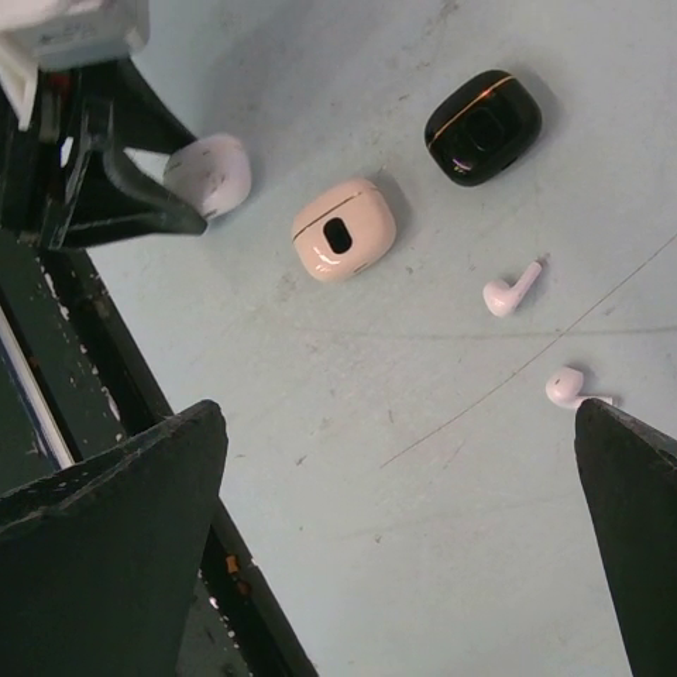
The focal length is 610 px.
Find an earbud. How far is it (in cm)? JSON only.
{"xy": [501, 295], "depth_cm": 28.6}
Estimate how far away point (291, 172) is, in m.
0.346
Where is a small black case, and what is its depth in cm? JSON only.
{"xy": [484, 126], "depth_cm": 28.3}
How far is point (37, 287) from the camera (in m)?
0.412
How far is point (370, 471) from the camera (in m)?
0.316
